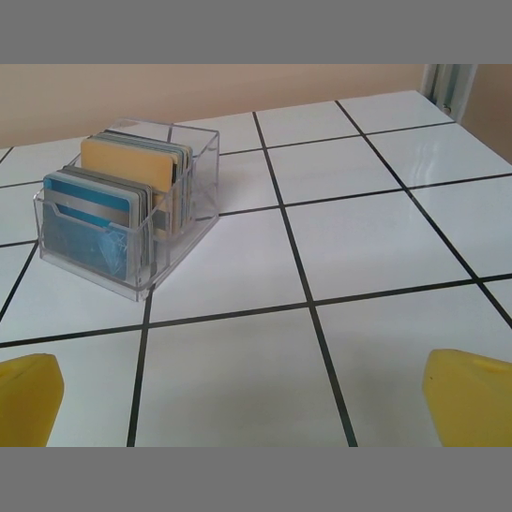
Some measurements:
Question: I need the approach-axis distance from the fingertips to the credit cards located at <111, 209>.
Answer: About 14.9 centimeters.

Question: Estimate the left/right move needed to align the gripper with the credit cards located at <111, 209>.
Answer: 8.0 centimeters to the left to line up with the credit cards located at <111, 209>.

